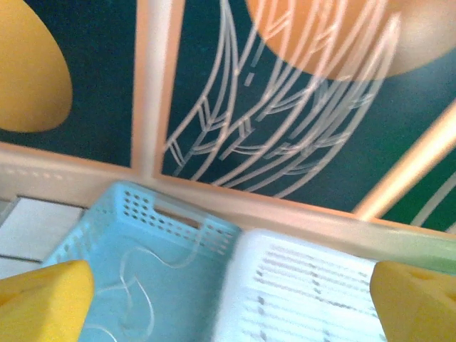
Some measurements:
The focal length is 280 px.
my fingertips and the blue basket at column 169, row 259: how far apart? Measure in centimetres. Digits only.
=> 36.3
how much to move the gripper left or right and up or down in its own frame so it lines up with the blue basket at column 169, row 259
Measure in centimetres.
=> 9.0 left / 23.9 down
